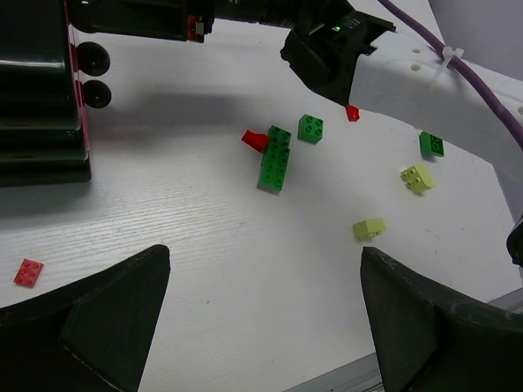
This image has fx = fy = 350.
Determine if the end effector, advanced 5.9 inches along its pointing direction, would still be short of the red brick seen at column 255, row 139.
=> Yep.
Is the small green brick seen at column 310, row 128 less than 9.4 inches from where the fingers end?
=> Nope.
Checking alignment with the red brick seen at column 255, row 139: does the arm go left or right?
=> left
gap between jaw tips and the long green strip seen at column 275, row 158? Measure in inches. Digits only.
=> 13.0
